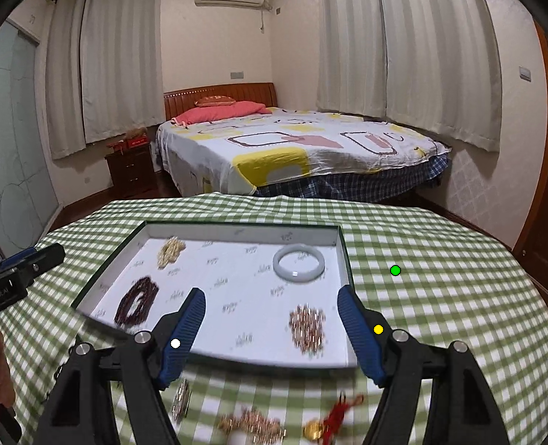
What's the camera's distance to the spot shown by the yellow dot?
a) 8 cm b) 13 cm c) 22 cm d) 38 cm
a) 8 cm

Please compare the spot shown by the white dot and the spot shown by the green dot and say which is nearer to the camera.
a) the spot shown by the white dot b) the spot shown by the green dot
a) the spot shown by the white dot

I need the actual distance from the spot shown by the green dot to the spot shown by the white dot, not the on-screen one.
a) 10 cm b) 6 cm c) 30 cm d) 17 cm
c) 30 cm

